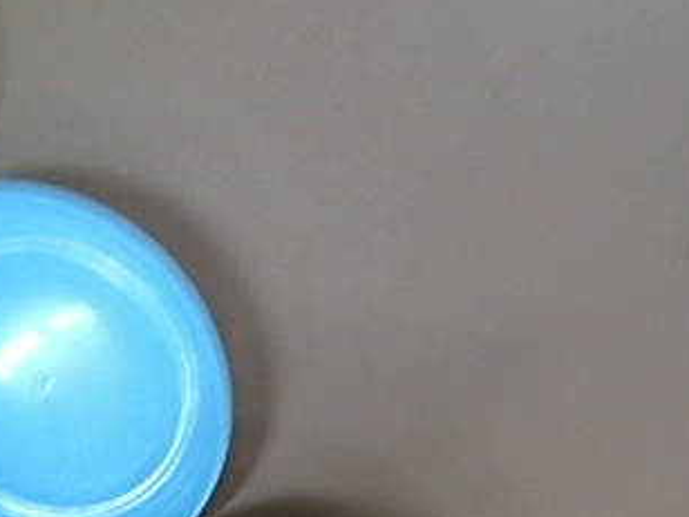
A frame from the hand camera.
<question>distance camera the spot at x=392, y=148
Measure in cm.</question>
<answer>Close to 40.5 centimetres.</answer>
<question>How far back from the lens is the spot at x=59, y=242? Measure in cm.</question>
<answer>Depth: 41.6 centimetres.</answer>
<question>For this image, determine the depth of the spot at x=336, y=128. Measure in cm.</question>
<answer>About 40.7 centimetres from the camera.</answer>
<question>please estimate depth for the spot at x=5, y=356
Measure in cm.</question>
<answer>43.6 centimetres from the camera.</answer>
<question>From the spot at x=596, y=339, how far is the spot at x=166, y=213? Measure in cm.</question>
<answer>Estimated: 21.2 centimetres.</answer>
<question>Please estimate how far the spot at x=392, y=148 lies from the spot at x=59, y=242. Measure in cm.</question>
<answer>About 15.9 centimetres apart.</answer>
<question>depth from camera for the spot at x=370, y=119
Measure in cm.</question>
<answer>Estimated at 40.4 centimetres.</answer>
